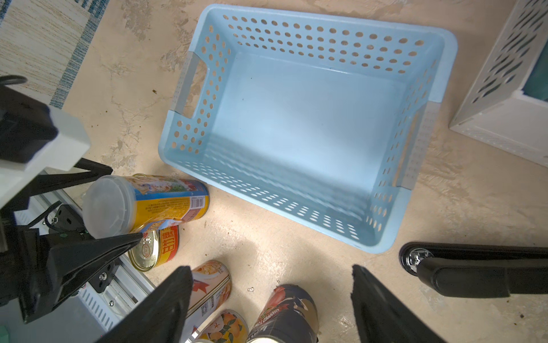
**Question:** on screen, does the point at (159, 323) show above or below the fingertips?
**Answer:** below

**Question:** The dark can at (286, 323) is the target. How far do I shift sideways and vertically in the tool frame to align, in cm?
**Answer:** right by 1.5 cm, down by 13.8 cm

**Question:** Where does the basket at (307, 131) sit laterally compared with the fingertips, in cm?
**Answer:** right by 5.3 cm

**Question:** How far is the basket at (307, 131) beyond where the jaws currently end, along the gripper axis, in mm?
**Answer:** 226 mm

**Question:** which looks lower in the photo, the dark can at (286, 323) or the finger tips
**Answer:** the dark can at (286, 323)

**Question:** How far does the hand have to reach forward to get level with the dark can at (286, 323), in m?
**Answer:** 0.052 m

